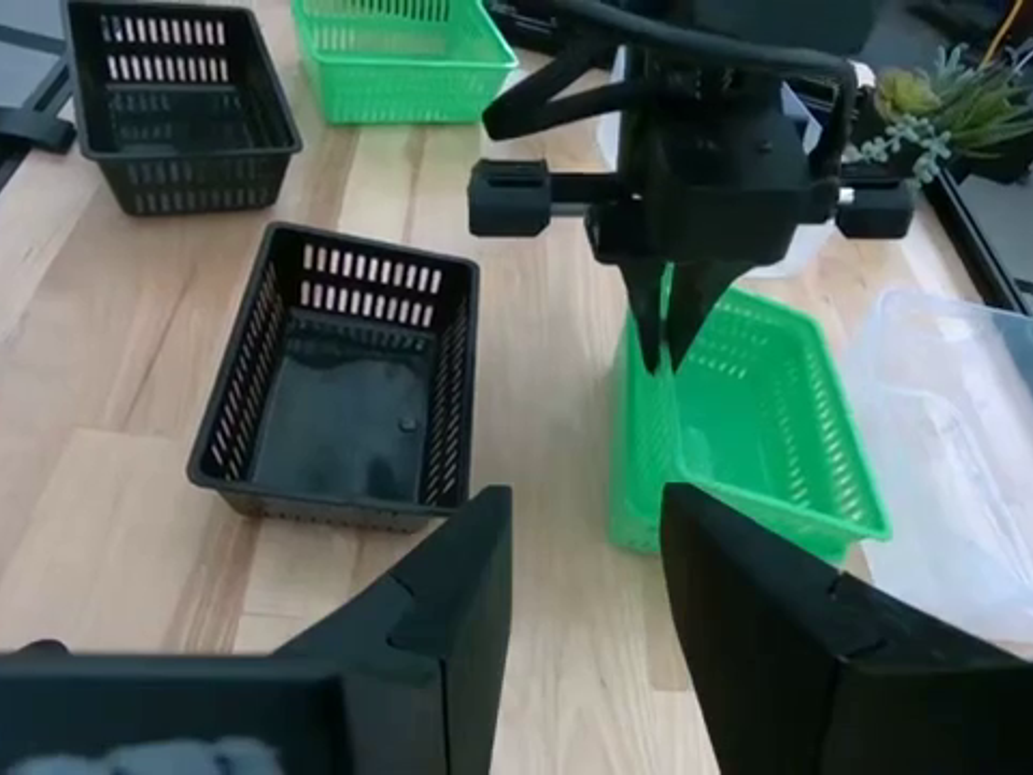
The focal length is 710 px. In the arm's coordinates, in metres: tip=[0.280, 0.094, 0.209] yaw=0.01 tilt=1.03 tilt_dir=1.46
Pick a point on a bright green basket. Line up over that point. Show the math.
Bright green basket: at (425, 67)
Spot straight below the gripper: (437, 766)
Offset right in the picture ≈ -0.045 m
Offset up in the picture ≈ 0.411 m
Picture right, in the arm's axes = (cos(yaw), sin(yaw)) = (cos(0.01), sin(0.01)) = (1.000, 0.010)
Picture up, in the arm's axes = (-sin(yaw), cos(yaw)) = (-0.010, 1.000)
Move = offset right × picture right + offset up × picture up = -0.045 × (1.000, 0.010) + 0.411 × (-0.010, 1.000) = (-0.049, 0.411) m
Target = tip + move = (0.280, 0.094) + (-0.049, 0.411) = (0.231, 0.505) m
Length of the move = √((-0.049)² + 0.411²) = 0.414 m
Already lined up (within 0.02 m)? 0.414 ≥ 0.02, so no
